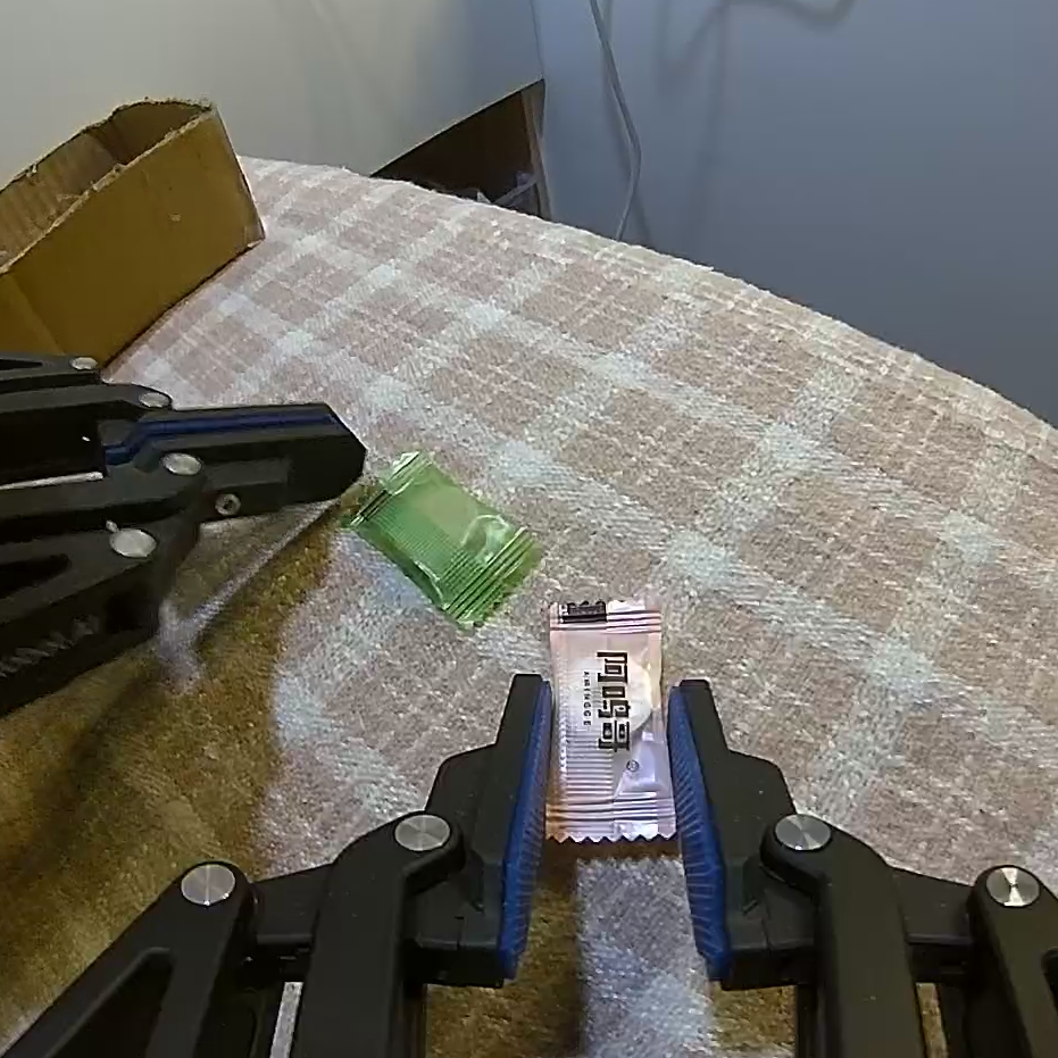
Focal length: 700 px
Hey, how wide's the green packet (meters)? approx. 0.024 m
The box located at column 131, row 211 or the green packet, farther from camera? the box
